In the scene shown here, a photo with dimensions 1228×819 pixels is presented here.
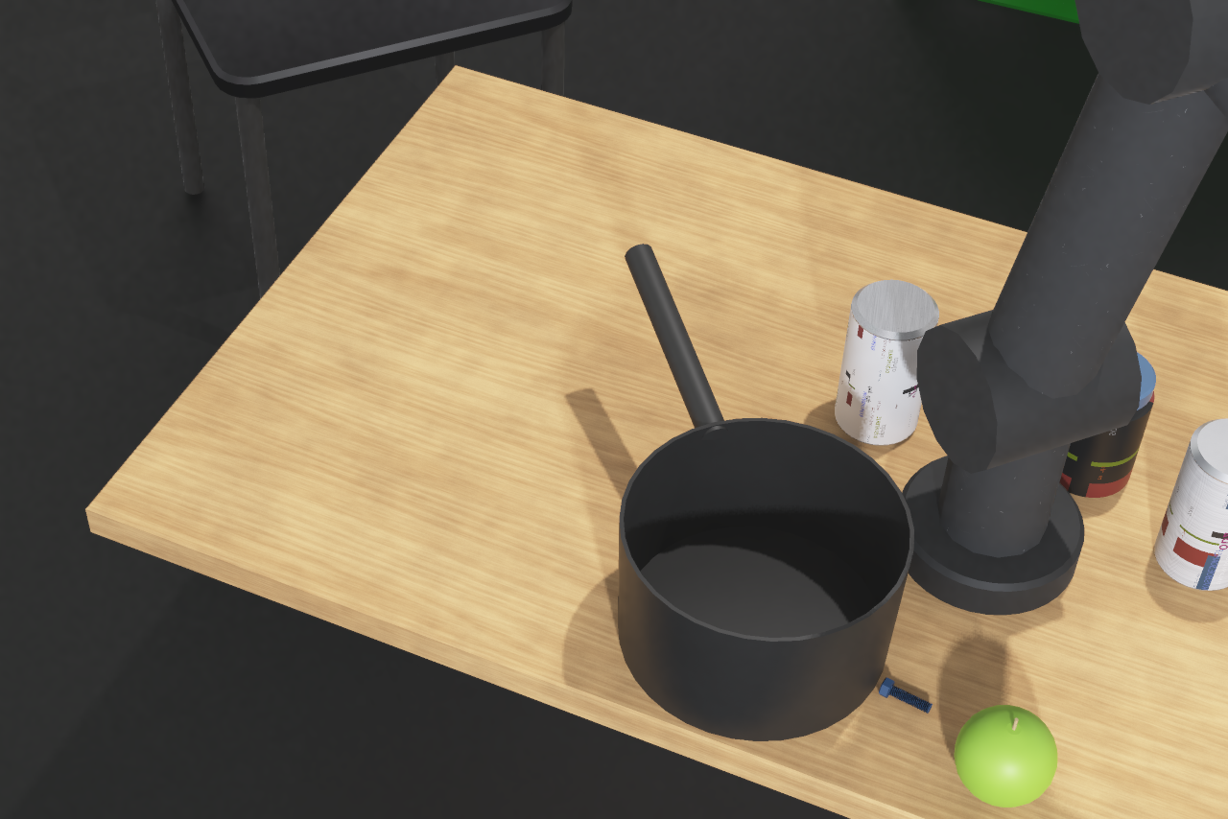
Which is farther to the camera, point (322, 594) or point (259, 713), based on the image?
point (259, 713)

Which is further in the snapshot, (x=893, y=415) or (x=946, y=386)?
(x=893, y=415)

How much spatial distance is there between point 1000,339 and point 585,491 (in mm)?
365

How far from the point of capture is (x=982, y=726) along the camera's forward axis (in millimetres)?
1333

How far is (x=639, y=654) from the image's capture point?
1393 mm

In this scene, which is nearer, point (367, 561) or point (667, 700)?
point (667, 700)

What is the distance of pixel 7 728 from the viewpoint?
7.247ft

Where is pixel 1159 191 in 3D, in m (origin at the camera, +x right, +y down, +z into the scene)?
(0.313, -0.125, 1.163)

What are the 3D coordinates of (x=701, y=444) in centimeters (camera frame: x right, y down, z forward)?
(6.2, 2.5, 144.4)

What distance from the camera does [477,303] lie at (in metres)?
1.685

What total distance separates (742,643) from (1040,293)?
0.959ft

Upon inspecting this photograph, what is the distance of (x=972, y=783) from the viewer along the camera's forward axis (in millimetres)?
1332

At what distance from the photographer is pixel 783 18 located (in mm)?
3188

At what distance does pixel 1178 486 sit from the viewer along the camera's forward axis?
4.780ft

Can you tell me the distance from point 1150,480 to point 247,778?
3.495 feet

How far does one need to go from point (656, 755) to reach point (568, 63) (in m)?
1.262

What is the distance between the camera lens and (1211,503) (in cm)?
142.9

